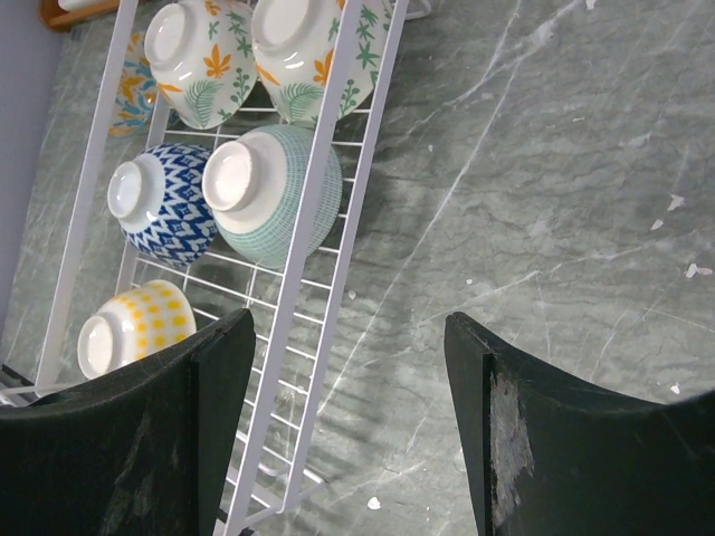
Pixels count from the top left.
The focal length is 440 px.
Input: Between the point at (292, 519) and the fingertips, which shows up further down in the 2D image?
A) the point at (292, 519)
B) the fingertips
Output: A) the point at (292, 519)
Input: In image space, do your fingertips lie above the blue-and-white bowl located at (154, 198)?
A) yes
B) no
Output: B) no
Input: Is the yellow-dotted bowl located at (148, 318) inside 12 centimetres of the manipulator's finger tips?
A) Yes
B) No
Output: B) No
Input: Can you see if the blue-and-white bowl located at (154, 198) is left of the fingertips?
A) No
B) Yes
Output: B) Yes
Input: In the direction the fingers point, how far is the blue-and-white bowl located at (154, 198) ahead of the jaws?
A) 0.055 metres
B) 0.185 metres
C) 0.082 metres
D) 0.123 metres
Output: B) 0.185 metres
